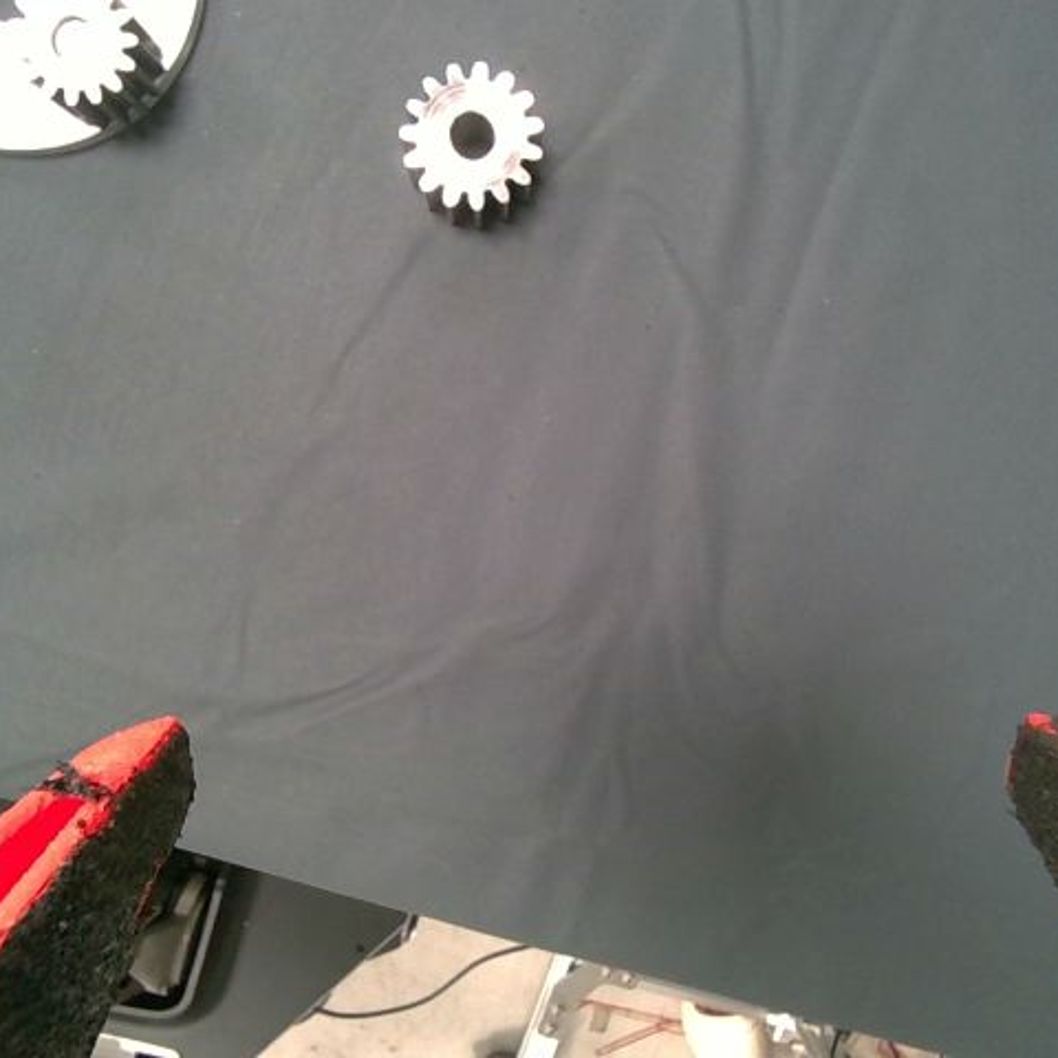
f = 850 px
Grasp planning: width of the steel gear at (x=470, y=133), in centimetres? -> 4.2 cm
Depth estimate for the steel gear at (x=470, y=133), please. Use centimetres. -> 30.8 cm
